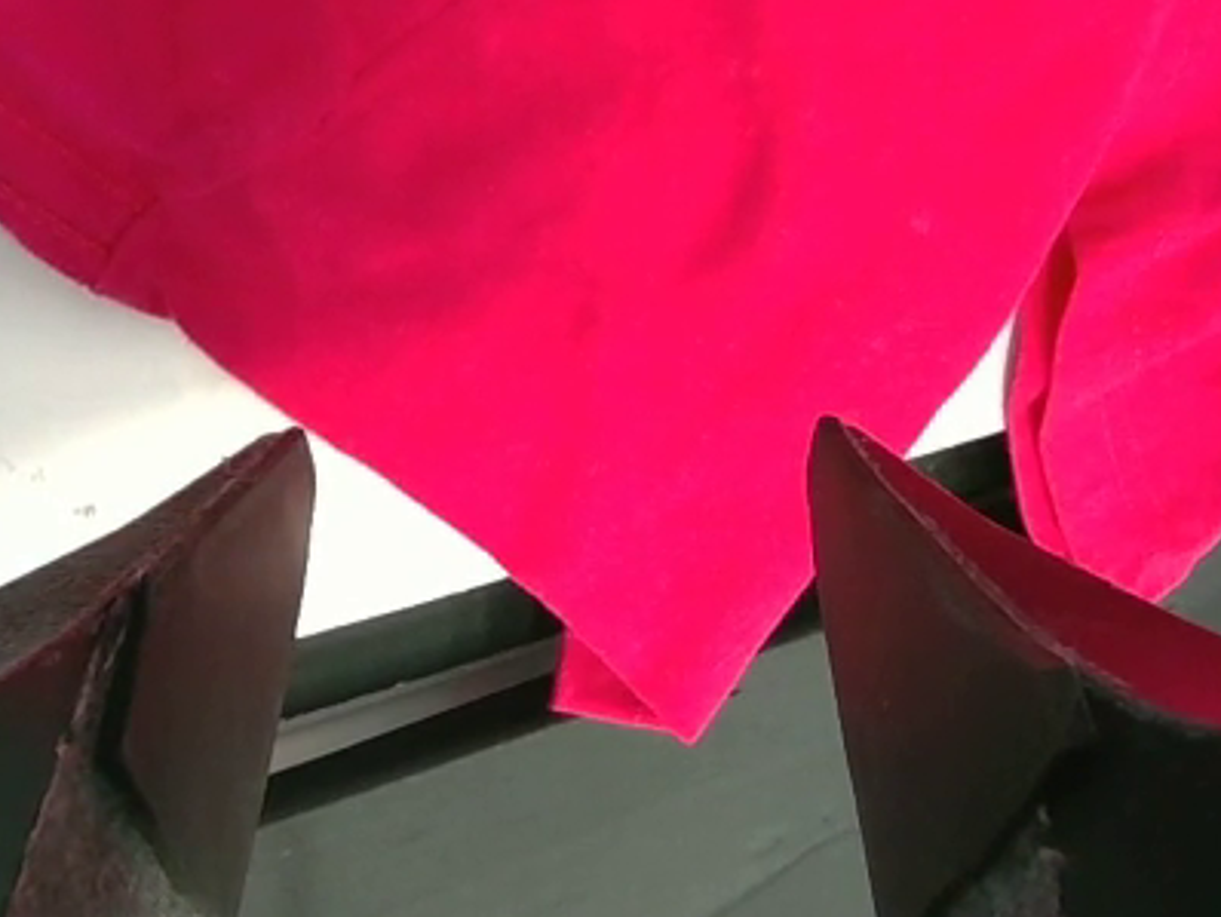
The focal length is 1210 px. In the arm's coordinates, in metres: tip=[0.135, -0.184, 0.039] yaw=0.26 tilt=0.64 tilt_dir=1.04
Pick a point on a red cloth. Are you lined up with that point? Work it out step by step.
Red cloth: at (587, 13)
Spot straight below the gripper: (455, 359)
Offset right in the picture ≈ 0.019 m
Offset up in the picture ≈ 0.049 m
Picture right, in the arm's axes = (cos(yaw), sin(yaw)) = (cos(0.26), sin(0.26)) = (0.966, 0.257)
Picture up, in the arm's axes = (-sin(yaw), cos(yaw)) = (-0.257, 0.966)
Move = offset right × picture right + offset up × picture up = 0.019 × (0.966, 0.257) + 0.049 × (-0.257, 0.966) = (0.006, 0.052) m
Goal = tip + move = (0.135, -0.184) + (0.006, 0.052) = (0.141, -0.132) m
Length of the move = √(0.006² + 0.052²) = 0.052 m
Lined up (within 0.02 m)? 0.052 ≥ 0.02, so no
